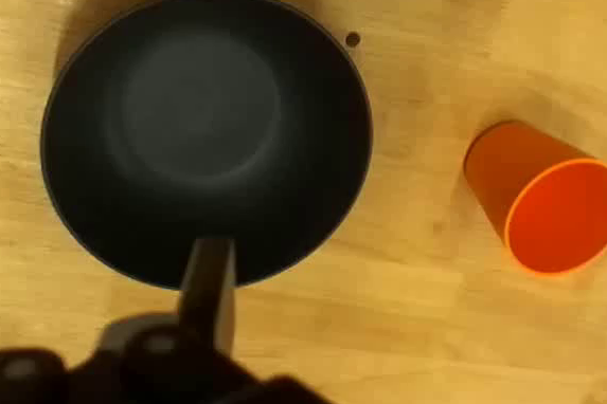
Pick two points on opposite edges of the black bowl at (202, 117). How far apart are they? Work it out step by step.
Real span ≈ 17.6 cm
Edge pixels: (41, 148), (372, 129)
Span in the image = √((372 - 41)² + (148 - 129)²) = 332 px
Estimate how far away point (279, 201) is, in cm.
47.7
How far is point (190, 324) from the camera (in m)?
0.12
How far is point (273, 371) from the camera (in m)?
0.57
